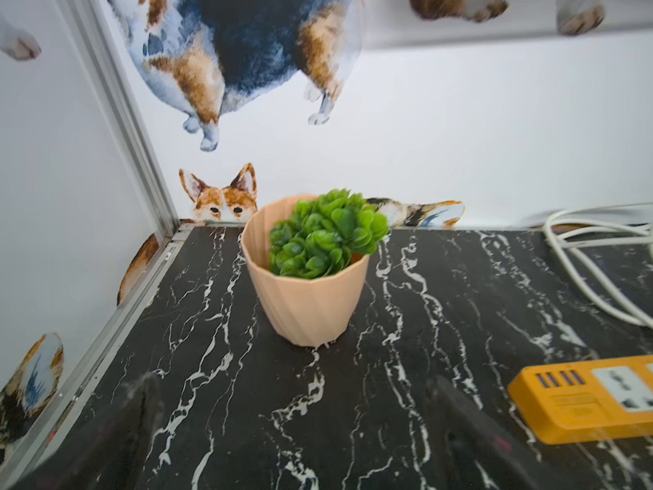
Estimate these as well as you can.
In the pointing direction, the distance still to close between the jaws and the orange power strip is 8.6 centimeters.
To point right at the orange power strip, I need to shift 27.4 centimeters right and 12.9 centimeters down.
